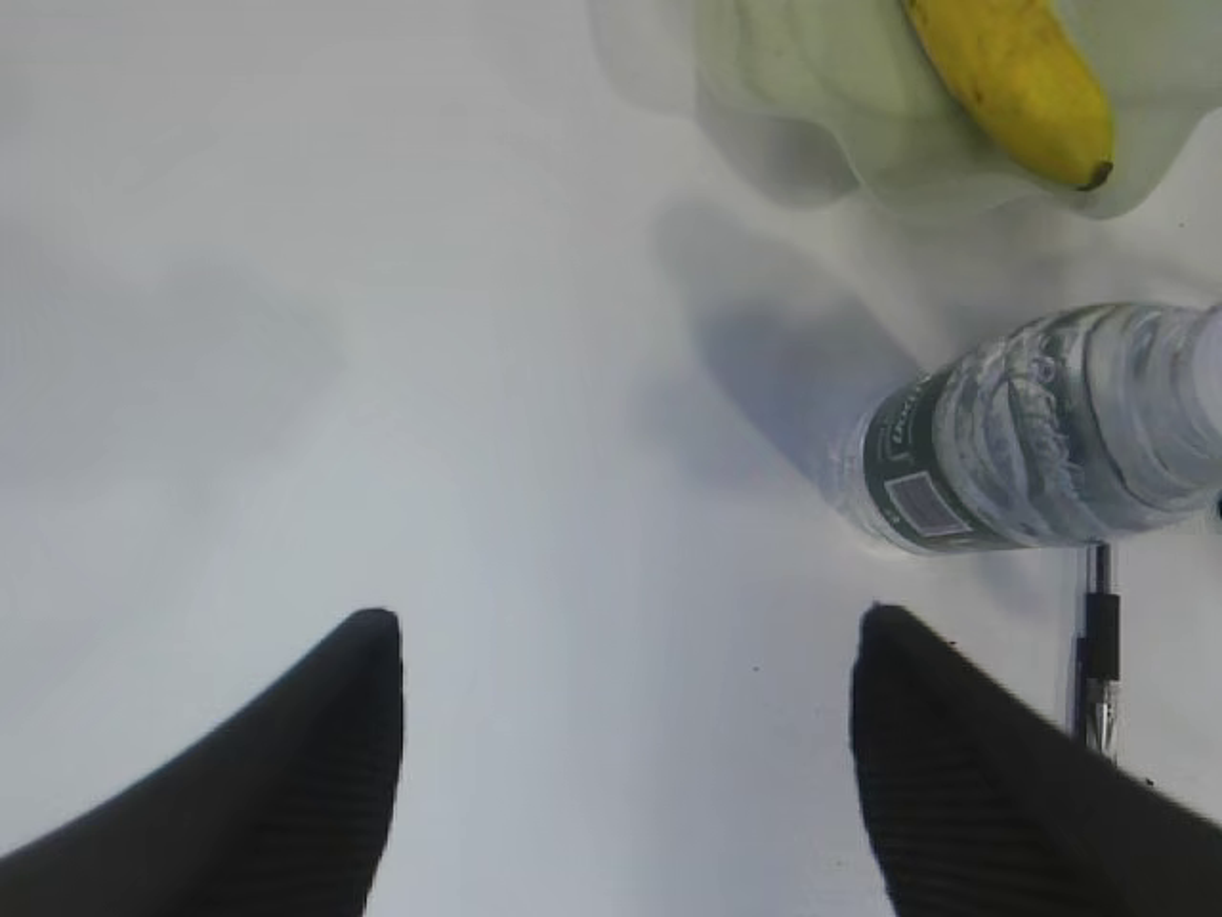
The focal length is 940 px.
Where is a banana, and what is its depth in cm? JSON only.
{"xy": [1003, 56], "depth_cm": 33.1}
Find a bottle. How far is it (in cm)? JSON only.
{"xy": [1072, 430], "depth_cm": 21.5}
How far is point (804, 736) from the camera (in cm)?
32.0
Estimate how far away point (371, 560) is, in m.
0.312
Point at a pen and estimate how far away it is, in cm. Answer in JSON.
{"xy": [1100, 635], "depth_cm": 33.4}
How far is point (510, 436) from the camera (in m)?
0.325
